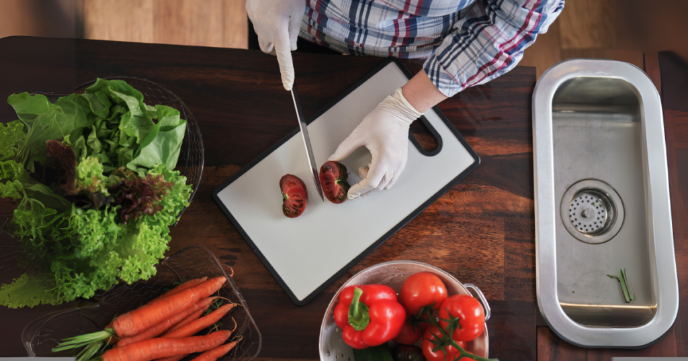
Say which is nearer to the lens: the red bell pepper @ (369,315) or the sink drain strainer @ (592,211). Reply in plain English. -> The red bell pepper.
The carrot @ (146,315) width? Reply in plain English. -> Something like 3.0 centimetres.
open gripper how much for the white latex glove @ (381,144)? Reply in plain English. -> It's about 9.1 centimetres across.
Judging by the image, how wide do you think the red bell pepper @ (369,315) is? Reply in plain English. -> 8.8 centimetres
